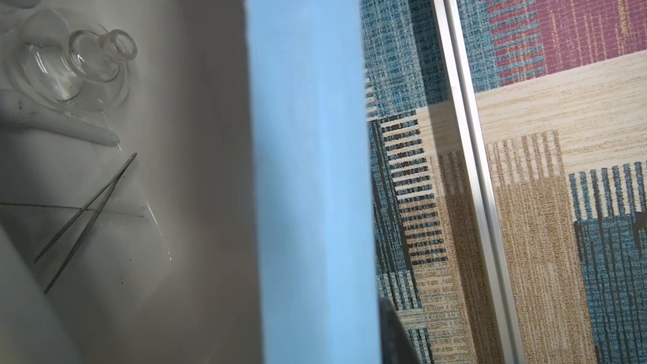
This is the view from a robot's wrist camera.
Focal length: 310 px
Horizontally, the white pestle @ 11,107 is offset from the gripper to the left.
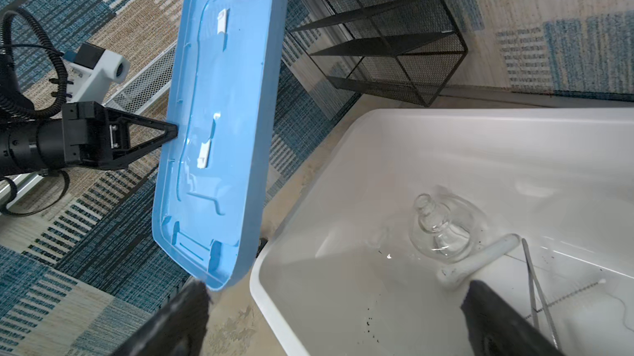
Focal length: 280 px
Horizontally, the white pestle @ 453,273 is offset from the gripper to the right.
